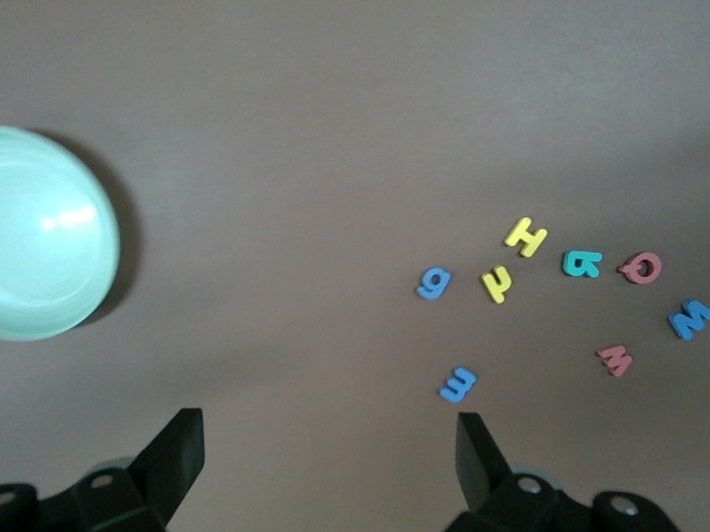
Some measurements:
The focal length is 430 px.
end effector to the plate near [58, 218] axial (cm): 25.5
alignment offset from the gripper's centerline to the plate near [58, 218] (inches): left by 11.0, up by 3.6
